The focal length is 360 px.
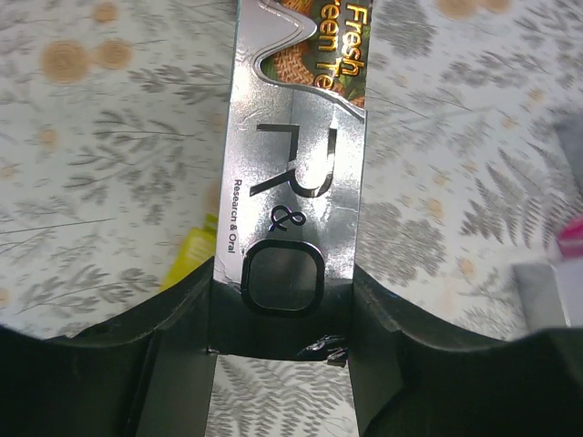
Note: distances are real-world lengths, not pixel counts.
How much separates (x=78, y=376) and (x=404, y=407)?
5.3 centimetres

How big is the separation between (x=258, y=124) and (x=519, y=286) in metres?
0.300

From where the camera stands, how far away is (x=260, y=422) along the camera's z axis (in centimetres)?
28.1

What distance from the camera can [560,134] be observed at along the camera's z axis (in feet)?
1.076

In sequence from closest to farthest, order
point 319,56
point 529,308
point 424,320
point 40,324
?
point 424,320
point 319,56
point 40,324
point 529,308

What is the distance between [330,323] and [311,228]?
1.25 inches

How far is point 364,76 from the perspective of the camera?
0.124m

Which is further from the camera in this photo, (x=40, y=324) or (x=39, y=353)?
(x=40, y=324)

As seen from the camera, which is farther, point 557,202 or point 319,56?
point 557,202

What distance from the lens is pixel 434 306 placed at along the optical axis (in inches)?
11.93

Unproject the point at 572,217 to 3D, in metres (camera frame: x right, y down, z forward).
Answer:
(0.264, -0.004, 0.323)

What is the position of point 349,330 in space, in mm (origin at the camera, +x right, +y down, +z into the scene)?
(18, 31, 100)

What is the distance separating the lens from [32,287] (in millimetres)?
277

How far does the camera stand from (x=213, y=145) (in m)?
0.301

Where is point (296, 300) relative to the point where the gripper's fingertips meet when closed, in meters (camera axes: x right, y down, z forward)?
(0.005, 0.008, -0.032)

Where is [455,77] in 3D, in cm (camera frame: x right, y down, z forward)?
(15.8, -13.3, 32.7)

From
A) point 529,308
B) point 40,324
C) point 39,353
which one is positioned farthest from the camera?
point 529,308

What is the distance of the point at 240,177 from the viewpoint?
4.74 inches

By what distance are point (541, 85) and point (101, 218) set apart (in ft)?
1.359

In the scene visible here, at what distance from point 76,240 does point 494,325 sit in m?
0.356

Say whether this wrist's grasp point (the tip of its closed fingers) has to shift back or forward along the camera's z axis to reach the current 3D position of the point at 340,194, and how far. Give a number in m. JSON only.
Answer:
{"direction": "back", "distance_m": 0.029}

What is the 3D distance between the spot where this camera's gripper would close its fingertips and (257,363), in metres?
0.168

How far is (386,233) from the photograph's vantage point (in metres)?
0.306

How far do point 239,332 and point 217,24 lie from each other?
291 mm

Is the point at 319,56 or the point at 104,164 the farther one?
the point at 104,164

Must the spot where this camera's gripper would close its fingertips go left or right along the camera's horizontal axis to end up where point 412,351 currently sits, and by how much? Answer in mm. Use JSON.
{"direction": "right", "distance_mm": 20}

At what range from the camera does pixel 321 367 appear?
290 mm
